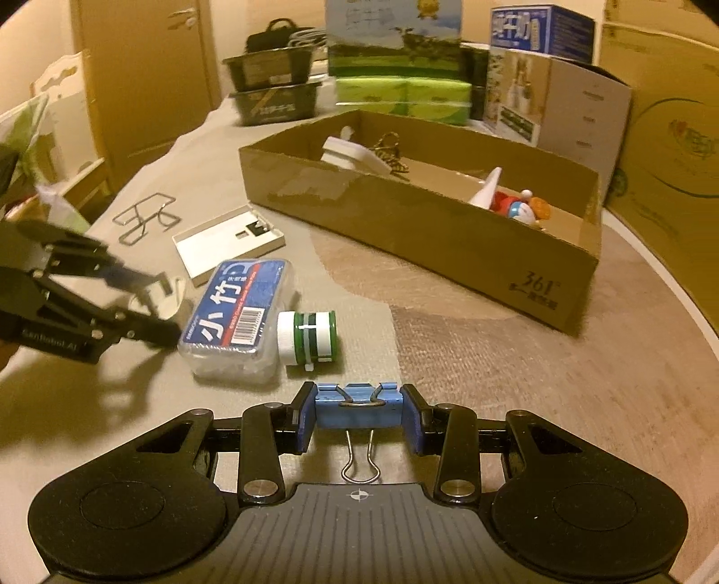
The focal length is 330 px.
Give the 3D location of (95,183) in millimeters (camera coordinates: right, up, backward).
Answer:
(-1033, 500, -939)

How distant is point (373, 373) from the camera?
0.193m

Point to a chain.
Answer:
[391,153]

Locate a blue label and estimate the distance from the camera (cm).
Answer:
[238, 315], 18.4 cm

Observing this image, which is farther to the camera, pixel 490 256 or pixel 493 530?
pixel 490 256

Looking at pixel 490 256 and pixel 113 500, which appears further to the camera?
pixel 490 256

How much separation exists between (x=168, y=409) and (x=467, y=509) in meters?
0.182

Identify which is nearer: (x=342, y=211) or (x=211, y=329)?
(x=211, y=329)

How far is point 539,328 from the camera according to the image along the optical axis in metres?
0.212

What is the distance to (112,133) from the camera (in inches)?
55.64

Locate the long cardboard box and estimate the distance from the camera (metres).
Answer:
(432,225), 0.224 metres

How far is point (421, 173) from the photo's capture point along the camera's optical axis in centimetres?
38.9

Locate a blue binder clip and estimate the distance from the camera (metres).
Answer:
[358, 400], 0.131 metres

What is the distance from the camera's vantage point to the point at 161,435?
0.070m

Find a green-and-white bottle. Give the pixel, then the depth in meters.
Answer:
(308, 337), 0.180 meters

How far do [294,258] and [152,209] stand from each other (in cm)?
24.9

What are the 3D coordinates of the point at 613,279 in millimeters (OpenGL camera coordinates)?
(238, 29, -249)

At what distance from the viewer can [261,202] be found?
0.331 metres

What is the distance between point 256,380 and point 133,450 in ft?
0.412

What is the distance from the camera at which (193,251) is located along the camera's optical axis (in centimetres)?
28.2

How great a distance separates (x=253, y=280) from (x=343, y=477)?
12.9cm

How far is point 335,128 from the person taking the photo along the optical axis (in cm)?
40.0

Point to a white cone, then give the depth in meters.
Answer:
(485,189), 0.280 meters
